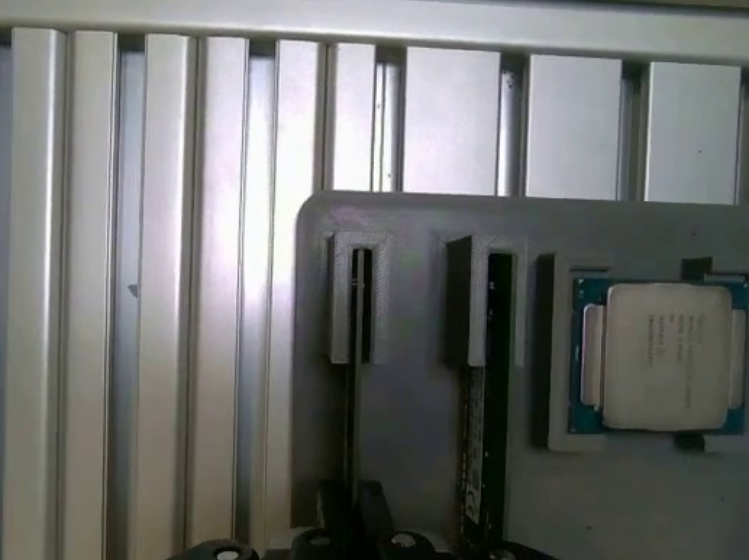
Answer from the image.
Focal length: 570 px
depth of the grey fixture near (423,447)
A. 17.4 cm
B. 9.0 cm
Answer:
A
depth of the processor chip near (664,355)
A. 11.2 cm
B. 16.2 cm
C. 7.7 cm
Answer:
B
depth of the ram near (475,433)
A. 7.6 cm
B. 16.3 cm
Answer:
B
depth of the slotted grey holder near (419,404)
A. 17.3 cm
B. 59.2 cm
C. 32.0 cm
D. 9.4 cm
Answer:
A
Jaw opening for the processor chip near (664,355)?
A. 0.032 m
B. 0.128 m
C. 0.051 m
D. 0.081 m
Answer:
C
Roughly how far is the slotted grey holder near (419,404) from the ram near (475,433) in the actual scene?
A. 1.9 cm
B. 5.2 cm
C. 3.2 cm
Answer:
A
